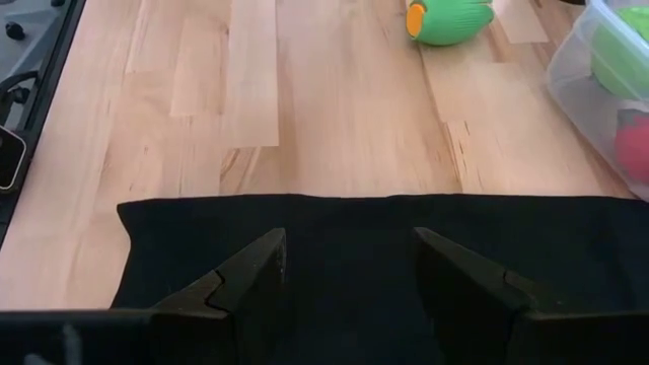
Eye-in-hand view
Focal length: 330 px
If the camera pans right, does the light green toy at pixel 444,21 leave the frame earlier or later than whatever is at the centre right now? Answer: later
If someone meant to list the light green toy and the red fruit at pixel 632,138 from left to right but mistakenly went right to left, which would they name first, the red fruit at pixel 632,138 or the light green toy? Answer: the red fruit
